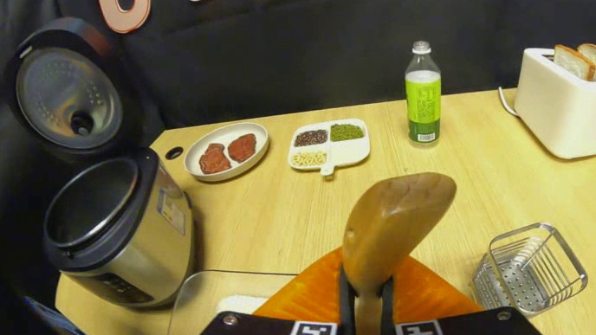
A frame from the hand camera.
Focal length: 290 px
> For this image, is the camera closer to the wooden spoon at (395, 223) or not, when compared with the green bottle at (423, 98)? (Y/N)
Y
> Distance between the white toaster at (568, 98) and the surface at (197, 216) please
Roughly 26.0 inches
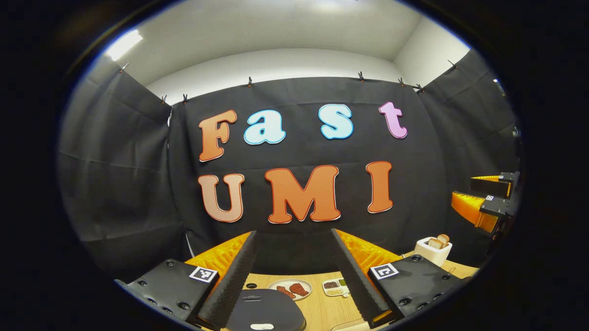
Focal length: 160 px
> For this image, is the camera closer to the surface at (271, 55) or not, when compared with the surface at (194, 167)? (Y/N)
N
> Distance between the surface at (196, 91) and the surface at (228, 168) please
Roughly 35.9 inches
